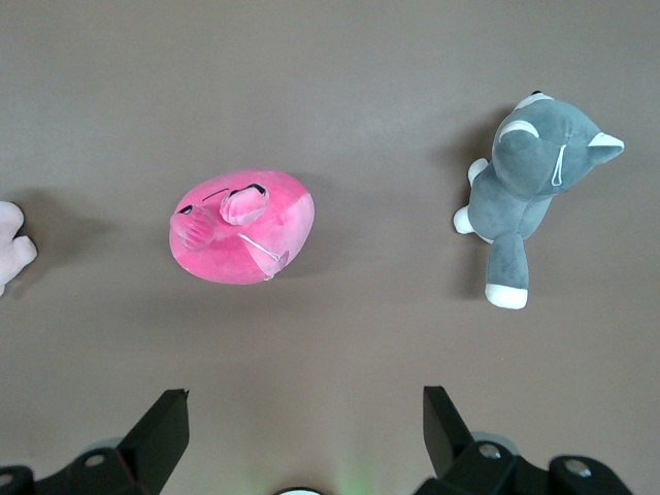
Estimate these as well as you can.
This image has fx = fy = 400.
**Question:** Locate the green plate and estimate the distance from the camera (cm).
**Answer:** I can't spot any green plate.

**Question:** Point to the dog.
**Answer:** (x=531, y=191)

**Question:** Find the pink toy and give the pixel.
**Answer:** (x=242, y=227)

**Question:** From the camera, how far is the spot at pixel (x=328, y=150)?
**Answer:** I'd say 57.8 cm.

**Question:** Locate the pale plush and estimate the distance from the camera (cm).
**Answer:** (x=12, y=253), 56.2 cm

